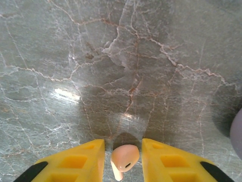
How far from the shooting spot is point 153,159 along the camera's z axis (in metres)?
0.07

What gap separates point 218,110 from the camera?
7.7 centimetres

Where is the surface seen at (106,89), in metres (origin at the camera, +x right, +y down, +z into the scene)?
(-0.009, 0.000, 0.077)

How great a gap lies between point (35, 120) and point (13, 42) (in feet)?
0.15

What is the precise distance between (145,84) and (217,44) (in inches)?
1.40

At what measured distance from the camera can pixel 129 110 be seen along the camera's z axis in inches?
3.20

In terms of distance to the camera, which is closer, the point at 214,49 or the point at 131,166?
the point at 214,49

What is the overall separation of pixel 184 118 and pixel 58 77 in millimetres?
71

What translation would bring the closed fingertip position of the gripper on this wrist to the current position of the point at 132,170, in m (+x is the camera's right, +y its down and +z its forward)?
(0.006, 0.022, 0.010)

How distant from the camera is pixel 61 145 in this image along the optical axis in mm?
97

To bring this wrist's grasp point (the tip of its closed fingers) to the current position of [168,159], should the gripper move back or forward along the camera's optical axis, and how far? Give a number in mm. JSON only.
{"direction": "back", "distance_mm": 23}

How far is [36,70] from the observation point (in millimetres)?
75

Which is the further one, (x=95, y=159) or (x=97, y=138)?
(x=97, y=138)

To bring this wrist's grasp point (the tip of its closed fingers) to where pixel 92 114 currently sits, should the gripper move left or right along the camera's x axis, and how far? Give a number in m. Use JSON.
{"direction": "left", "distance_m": 0.018}

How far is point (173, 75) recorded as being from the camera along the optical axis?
71 mm

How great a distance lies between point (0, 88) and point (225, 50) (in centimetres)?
11.5

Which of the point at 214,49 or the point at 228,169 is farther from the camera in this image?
the point at 228,169

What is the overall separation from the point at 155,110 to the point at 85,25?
5.4 cm

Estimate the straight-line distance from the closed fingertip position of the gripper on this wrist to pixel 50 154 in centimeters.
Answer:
5.3

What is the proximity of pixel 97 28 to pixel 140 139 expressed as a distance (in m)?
0.07

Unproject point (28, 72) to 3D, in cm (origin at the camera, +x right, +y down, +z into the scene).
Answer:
(-4.9, -0.9, 7.6)

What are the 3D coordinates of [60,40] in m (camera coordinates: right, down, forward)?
(-0.029, -0.022, 0.067)

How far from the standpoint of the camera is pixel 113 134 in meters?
0.09

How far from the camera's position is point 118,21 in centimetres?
6.2

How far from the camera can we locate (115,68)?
0.234 ft
